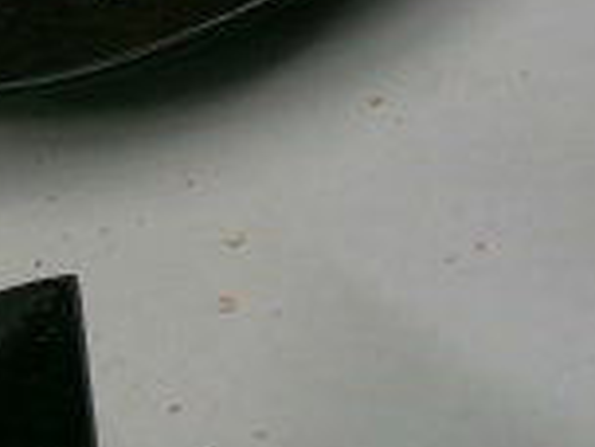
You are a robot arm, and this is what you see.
Question: I'd like to know which is nearer the camera: the spot at [182, 378] or the spot at [479, 52]. Return JSON.
Answer: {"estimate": "spot at [182, 378]"}

Question: Are the camera and the spot at [326, 80] separated by more than 3 in? Return JSON.
Answer: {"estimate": true}

Question: Distance, the spot at [514, 99] to the spot at [326, 80]? Measure in inches. Return JSON.
Answer: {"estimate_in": 1.6}

Question: How far is the spot at [56, 158] from where the picture was taken? Measure in inches. Return JSON.
Answer: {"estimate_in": 7.3}

Question: Can you tell me which is farther away, the spot at [499, 25] or the spot at [330, 343]? Return JSON.
Answer: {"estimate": "spot at [499, 25]"}

Question: What's the depth of the spot at [514, 99] in this frame? Measure in inches. Return JSON.
Answer: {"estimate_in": 6.2}

